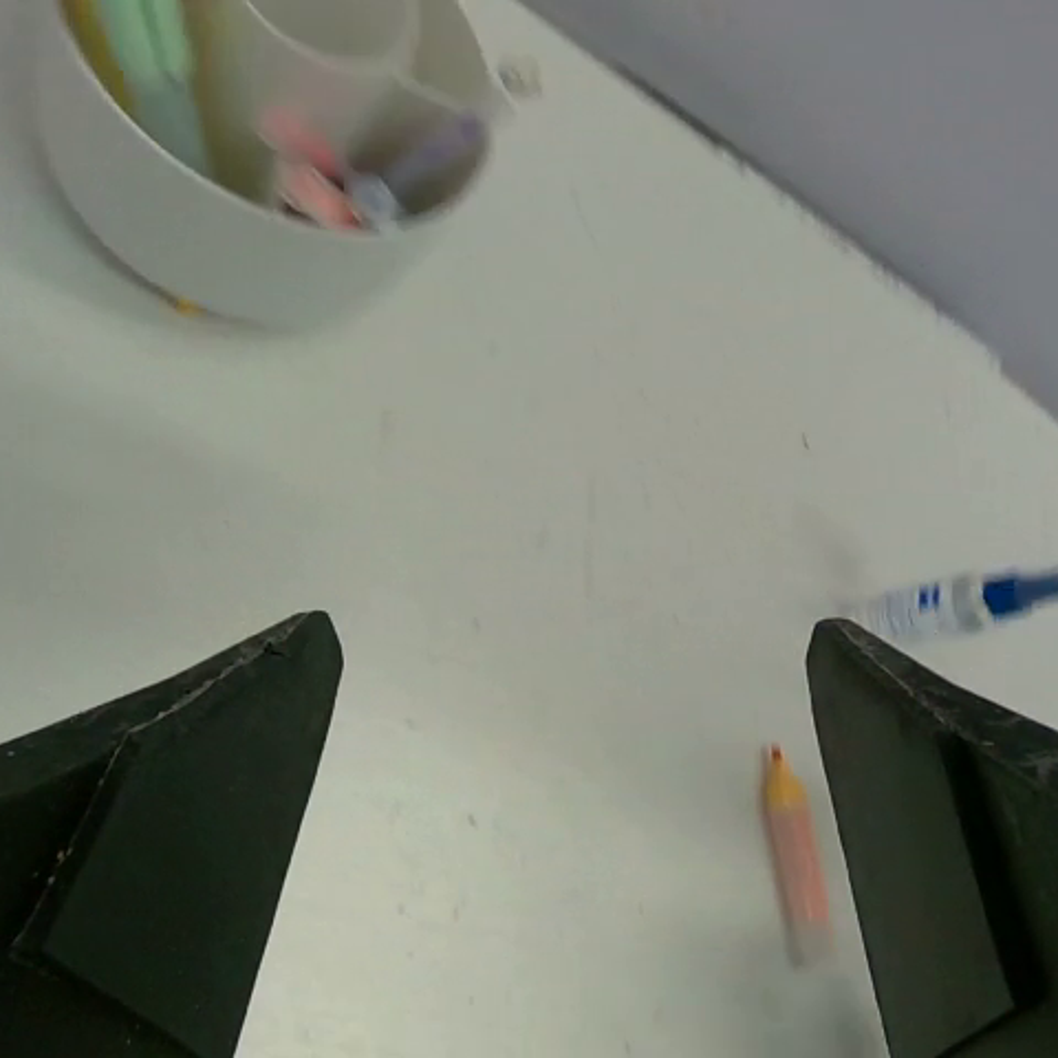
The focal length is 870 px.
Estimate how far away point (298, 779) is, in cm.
13.5
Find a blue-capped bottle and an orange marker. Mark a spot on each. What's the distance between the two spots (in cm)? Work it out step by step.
Blue-capped bottle: at (962, 605), depth ≈ 45.3 cm
Orange marker: at (785, 799), depth ≈ 44.3 cm
Offset across the image ≈ 13.7 cm
Depth offset = 45.3 - 44.3 = 1.0 cm
Total distance = sqrt(offset across the image^2 + depth offset^2) = sqrt(13.7^2 + 1.0^2) = 13.7 cm
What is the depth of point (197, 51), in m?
0.264
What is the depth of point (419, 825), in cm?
34.2
